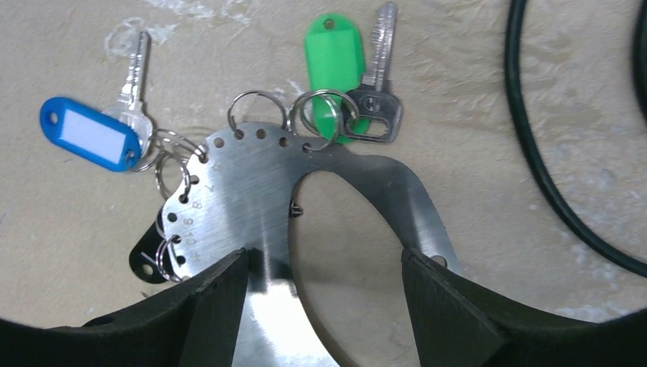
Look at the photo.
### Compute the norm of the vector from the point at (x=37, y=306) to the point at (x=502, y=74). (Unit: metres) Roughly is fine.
0.25 m

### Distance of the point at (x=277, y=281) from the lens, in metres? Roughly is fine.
0.16 m

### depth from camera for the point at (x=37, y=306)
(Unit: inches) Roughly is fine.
7 in

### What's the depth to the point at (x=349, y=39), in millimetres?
138 mm

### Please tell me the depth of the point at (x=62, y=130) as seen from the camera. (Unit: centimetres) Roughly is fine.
16 cm

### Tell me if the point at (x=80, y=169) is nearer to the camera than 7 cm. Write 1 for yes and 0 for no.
0

